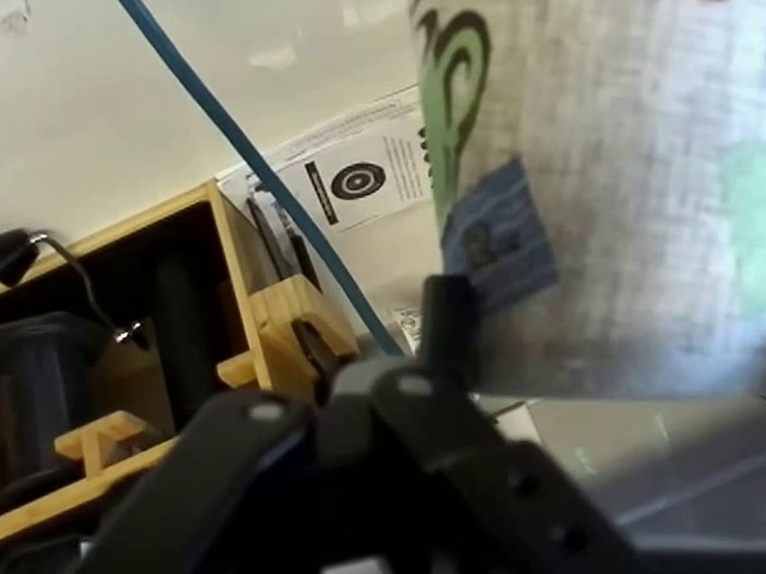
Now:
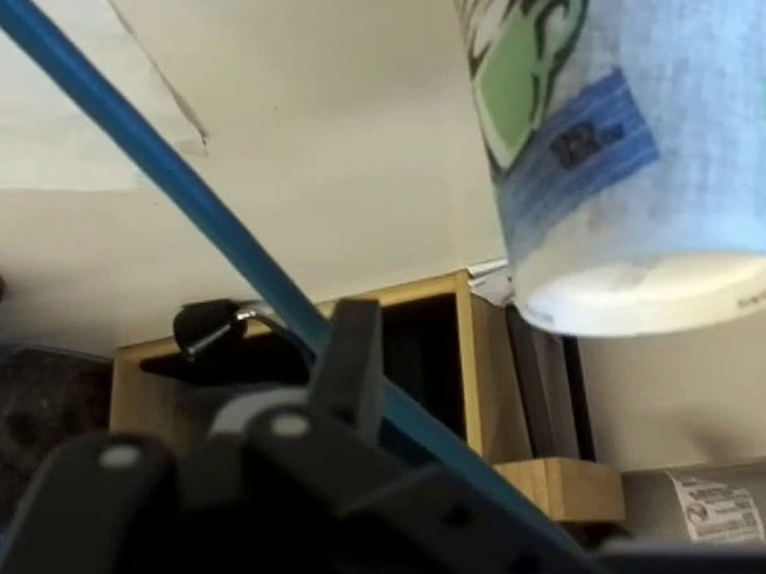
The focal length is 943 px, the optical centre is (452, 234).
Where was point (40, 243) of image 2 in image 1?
out of view
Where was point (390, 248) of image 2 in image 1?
[156, 151]
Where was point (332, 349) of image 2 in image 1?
on the gripper
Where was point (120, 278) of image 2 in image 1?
out of view
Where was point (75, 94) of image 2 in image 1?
out of view
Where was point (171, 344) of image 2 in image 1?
out of view
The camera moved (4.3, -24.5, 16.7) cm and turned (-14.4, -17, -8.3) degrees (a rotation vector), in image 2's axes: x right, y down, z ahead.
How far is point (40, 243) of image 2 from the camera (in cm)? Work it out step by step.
Same point in image 1: out of view, so can't triangulate
Estimated depth ≈ 44.2 cm
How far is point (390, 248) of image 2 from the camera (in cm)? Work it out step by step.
Same point in image 1: (156, 151)
Lens distortion: small
With the camera's turn undone = (156, 151) rotated by (14.4, 17, 8.3) degrees = (470, -113)
Disparity in y = -113 - 248 = -361 px
Pixels from centre = -113 - 234 = -347 px
Depth = (focal length * move down - pixels from centre * move ahead) / disparity = (943 * (-24.5) - (-347) * 16.7) / (-361) = (-23103.5 - (-5794.9)) / (-361) = -17308.6 / (-361) = 47.9 cm
